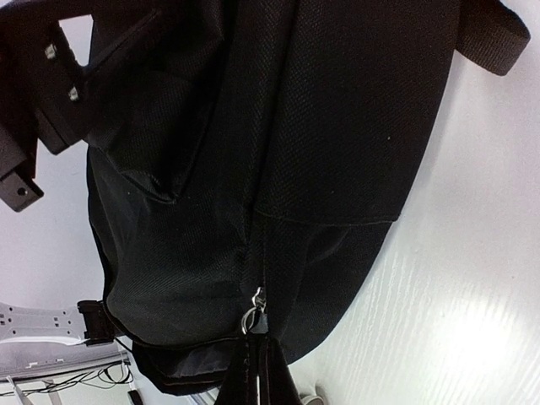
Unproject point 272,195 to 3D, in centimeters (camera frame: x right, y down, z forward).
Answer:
(0.3, -0.3, 10.7)

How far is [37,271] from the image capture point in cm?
53.3

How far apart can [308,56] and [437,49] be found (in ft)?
0.21

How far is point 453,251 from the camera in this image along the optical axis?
0.14m

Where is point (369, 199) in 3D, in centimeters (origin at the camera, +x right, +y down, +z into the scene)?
(4.8, -0.2, 12.5)

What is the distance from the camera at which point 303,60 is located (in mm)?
89

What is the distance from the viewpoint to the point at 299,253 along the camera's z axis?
11.6cm

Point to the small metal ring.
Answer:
(251, 318)

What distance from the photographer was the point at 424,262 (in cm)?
15.2

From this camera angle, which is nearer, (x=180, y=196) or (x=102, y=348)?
(x=180, y=196)

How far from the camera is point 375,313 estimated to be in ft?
0.58

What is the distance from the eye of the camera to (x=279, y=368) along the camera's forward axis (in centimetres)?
7.3

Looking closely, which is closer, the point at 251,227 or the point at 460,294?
the point at 251,227

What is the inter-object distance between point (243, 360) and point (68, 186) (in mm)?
655

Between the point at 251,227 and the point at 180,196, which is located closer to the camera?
the point at 251,227

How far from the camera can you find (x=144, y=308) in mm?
175

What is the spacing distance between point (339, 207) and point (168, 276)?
0.320ft

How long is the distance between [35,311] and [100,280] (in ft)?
1.03
